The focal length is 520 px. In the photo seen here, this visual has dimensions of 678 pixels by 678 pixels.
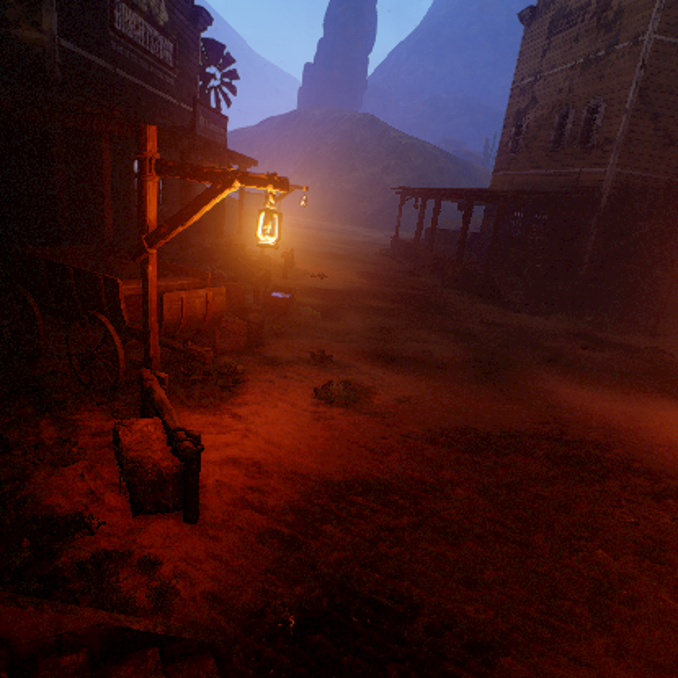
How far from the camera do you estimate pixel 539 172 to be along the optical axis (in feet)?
78.9

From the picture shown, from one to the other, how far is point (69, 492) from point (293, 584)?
8.00 ft

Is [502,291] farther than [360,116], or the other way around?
[360,116]

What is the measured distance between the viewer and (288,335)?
11451 mm

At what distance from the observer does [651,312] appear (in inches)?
817

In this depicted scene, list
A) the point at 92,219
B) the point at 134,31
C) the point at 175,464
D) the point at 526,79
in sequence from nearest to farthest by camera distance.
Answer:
the point at 175,464 → the point at 92,219 → the point at 134,31 → the point at 526,79

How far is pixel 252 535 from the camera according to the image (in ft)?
15.2

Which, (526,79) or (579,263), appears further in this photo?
(526,79)

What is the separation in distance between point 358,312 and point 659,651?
11489 mm

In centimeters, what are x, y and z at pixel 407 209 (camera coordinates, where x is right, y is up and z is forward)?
(768, 1409, 6083)

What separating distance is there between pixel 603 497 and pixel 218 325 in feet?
18.7

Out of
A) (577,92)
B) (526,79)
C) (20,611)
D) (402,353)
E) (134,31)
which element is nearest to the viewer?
(20,611)

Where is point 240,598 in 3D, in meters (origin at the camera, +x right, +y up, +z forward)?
(-0.76, -2.01, 3.81)

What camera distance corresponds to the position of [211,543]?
4443mm

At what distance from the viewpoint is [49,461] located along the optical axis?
5391mm

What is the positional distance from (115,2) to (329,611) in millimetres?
14712

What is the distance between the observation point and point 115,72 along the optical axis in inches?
536

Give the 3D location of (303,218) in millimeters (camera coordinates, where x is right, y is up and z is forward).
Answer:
(-3903, 12711, 58564)

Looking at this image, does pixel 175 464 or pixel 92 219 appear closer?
pixel 175 464

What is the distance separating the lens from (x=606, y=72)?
66.6 feet

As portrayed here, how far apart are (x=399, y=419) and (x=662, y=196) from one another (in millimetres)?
14740

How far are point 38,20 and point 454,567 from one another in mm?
12277

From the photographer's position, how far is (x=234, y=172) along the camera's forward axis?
562 centimetres
